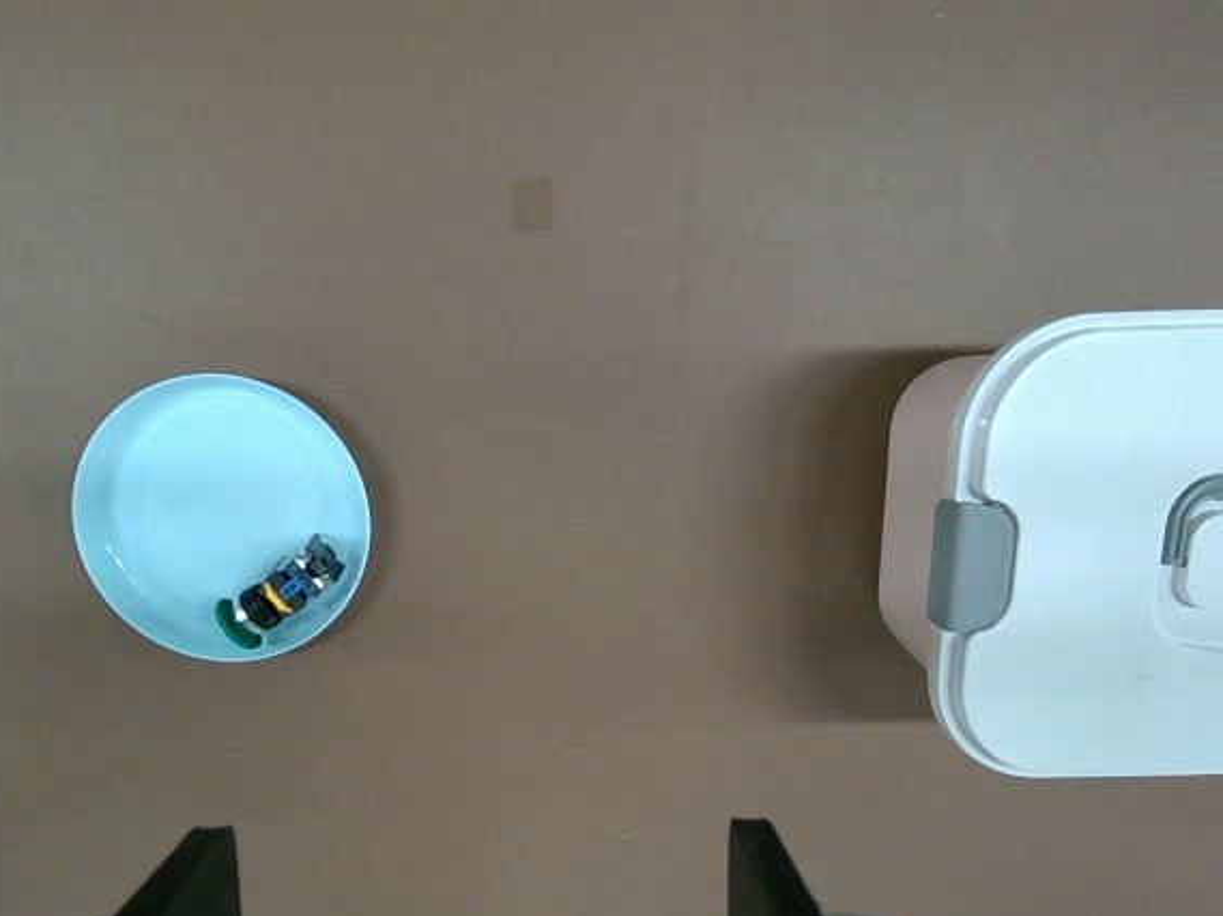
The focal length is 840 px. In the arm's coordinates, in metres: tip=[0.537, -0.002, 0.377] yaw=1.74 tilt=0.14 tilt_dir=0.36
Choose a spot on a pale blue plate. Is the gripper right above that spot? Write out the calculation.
Pale blue plate: pixel (207, 478)
Going straight down, the gripper lands at: (509, 486)
Offset right in the image ≈ -0.193 m
Offset up in the image ≈ 0.011 m
Image right, in the arm's axes = (cos(yaw), sin(yaw)) = (cos(1.74), sin(1.74)) = (-0.168, 0.986)
Image up, in the arm's axes = (-sin(yaw), cos(yaw)) = (-0.986, -0.168)
Move = offset right × image right + offset up × image up = -0.193 × (-0.168, 0.986) + 0.011 × (-0.986, -0.168) = (0.022, -0.192) m
Target = tip + move = (0.537, -0.002) + (0.022, -0.192) = (0.559, -0.194) m
Distance to move = √(0.022² + (-0.192)²) = 0.193 m
Lined up (within 0.02 m)? 0.193 ≥ 0.02, so no
